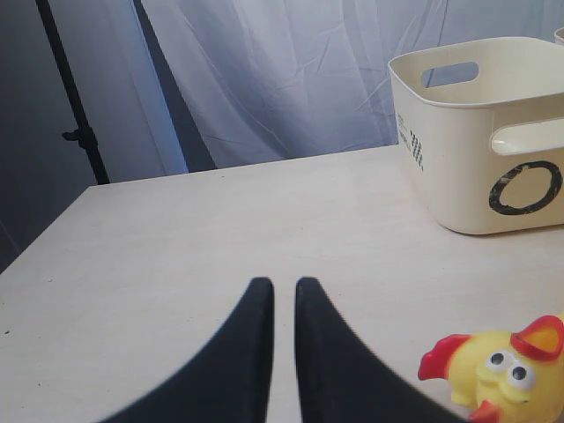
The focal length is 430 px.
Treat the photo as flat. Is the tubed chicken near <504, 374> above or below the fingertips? Below.
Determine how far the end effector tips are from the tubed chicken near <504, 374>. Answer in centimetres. 17.4 centimetres.
